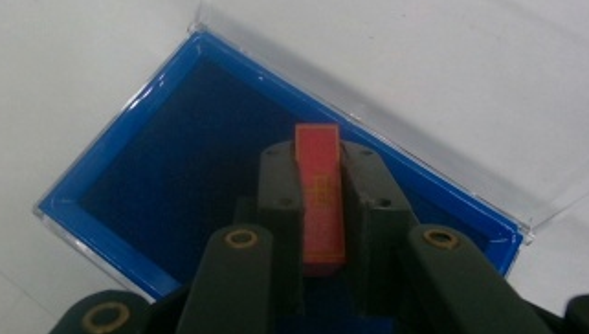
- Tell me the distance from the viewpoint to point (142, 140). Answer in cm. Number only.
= 13
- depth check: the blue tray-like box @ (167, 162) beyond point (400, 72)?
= no
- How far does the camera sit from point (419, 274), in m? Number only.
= 0.07
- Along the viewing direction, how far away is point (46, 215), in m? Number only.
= 0.12
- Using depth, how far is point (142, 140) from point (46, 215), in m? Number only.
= 0.04
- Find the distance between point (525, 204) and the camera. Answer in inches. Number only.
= 6
